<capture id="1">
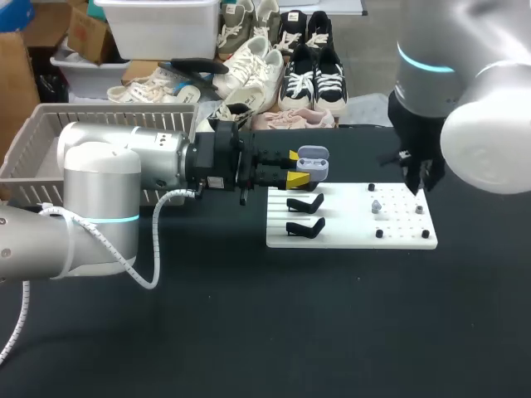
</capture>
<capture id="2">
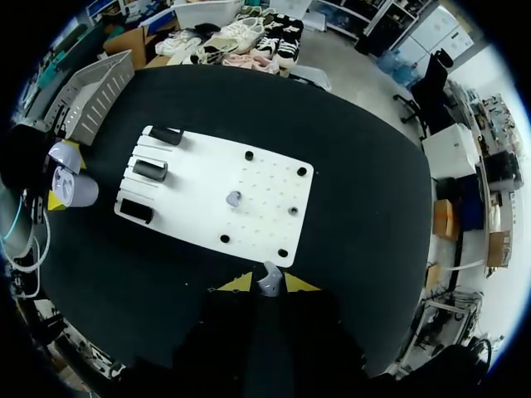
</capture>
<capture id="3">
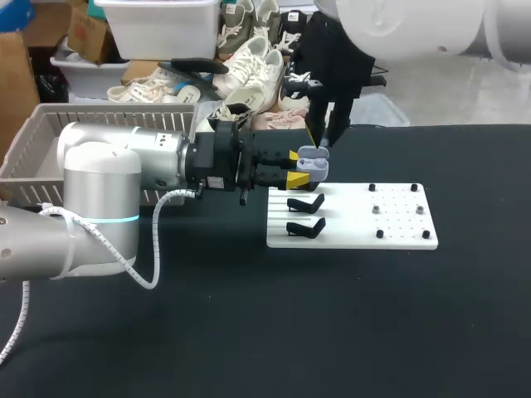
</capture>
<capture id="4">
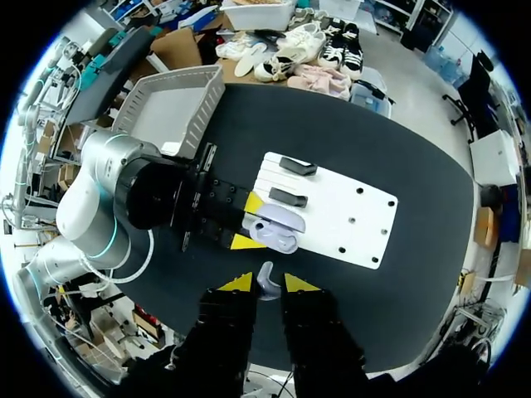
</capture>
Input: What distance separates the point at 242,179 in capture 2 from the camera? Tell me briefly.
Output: 9.5 in from the camera.
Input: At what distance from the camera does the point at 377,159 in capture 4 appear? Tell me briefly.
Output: Looks like 12.6 in.
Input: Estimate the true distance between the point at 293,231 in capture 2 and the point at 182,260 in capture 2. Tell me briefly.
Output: Straight line: 6.5 in.
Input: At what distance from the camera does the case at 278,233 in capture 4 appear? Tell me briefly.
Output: Close to 6.5 in.
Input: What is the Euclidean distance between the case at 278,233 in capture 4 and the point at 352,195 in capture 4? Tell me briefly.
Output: Roughly 8.6 in in a straight line.
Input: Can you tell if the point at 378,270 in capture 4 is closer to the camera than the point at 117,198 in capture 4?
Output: Nope
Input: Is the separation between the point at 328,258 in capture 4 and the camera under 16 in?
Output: Yep
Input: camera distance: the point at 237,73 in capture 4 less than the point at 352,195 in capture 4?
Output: Nope
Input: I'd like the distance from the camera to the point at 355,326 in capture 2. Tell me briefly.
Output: Around 9.9 in.
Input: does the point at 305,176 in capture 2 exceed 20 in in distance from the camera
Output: Nope
